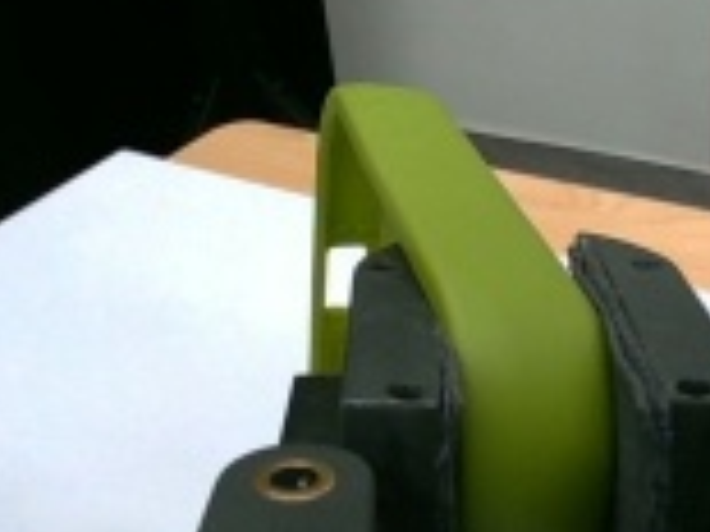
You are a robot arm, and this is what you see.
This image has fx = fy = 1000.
Depth estimate for the spot at (300, 240), please. -> 529 millimetres
the depth at the spot at (267, 295)? -> 490 millimetres
Need depth of the spot at (38, 300) from the camera. -> 524 millimetres
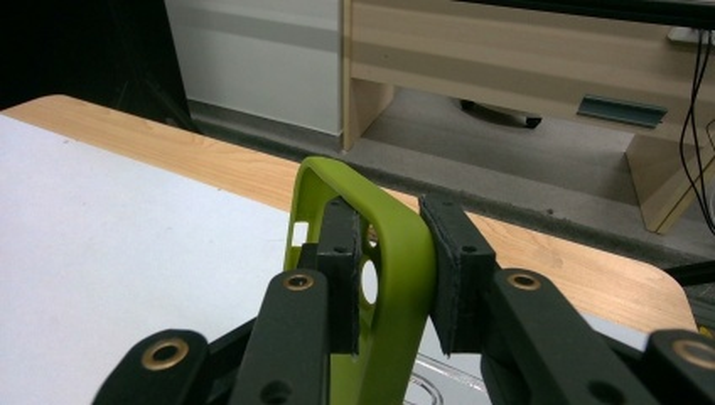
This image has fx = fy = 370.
Depth estimate for the spot at (707, 248), please. -> 1207 millimetres
the depth at the spot at (489, 139)? -> 1710 millimetres
Need depth of the spot at (32, 367) from the camera. -> 209 millimetres
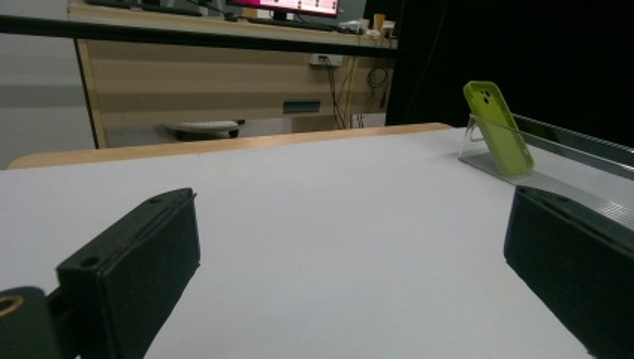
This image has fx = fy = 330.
Depth estimate for the spot at (556, 187), please. -> 407 millimetres
the depth at the spot at (242, 72)? -> 1436 millimetres
Need depth of the spot at (26, 250) from the camera. -> 233 millimetres
